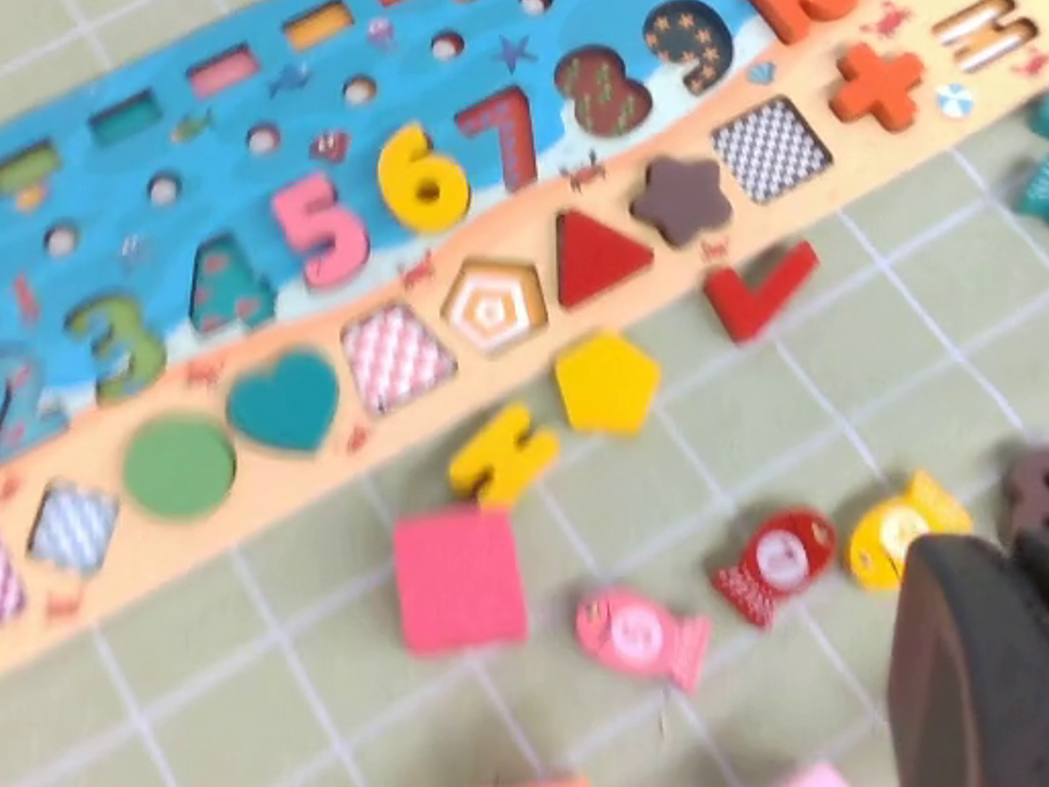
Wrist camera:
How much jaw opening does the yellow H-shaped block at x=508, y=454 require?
30mm
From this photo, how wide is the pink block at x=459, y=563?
36mm
